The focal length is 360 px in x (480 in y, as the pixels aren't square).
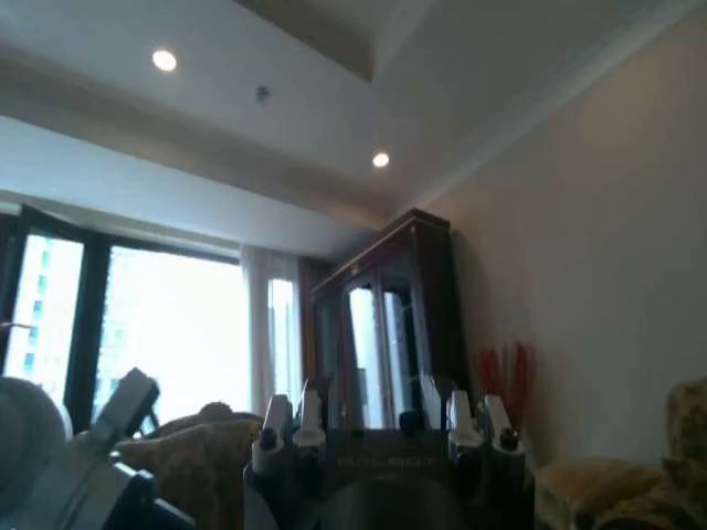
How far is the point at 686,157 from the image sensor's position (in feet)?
4.371

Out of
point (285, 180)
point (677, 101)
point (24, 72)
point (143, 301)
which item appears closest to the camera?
point (677, 101)

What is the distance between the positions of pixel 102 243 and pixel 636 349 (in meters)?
3.229

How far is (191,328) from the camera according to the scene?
282.6 centimetres

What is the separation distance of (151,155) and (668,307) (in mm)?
2447

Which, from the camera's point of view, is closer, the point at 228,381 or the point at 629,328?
the point at 629,328

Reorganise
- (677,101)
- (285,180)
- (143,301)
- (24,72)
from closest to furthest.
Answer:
(677,101), (24,72), (285,180), (143,301)

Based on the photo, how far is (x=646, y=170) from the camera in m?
1.428

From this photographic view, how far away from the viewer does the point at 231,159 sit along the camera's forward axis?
220.4cm

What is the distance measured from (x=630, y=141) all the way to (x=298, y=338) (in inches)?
93.85

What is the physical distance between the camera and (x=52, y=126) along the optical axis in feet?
5.649

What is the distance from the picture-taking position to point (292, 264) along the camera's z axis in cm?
313.4

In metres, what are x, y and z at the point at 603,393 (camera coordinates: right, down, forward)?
(1.019, 0.381, 1.474)

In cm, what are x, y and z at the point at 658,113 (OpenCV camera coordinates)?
(119.4, -46.9, 141.3)

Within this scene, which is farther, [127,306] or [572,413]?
[127,306]

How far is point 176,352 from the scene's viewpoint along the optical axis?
274.0 centimetres

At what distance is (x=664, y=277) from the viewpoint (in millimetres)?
1347

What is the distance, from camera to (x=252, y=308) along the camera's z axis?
2854 millimetres

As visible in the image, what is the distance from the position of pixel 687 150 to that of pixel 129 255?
3.263 metres

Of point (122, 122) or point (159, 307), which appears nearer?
point (122, 122)

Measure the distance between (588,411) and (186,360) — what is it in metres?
2.619

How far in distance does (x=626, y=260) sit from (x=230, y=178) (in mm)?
2050

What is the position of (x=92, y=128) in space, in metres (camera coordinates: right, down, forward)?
(-1.353, -0.544, 1.815)
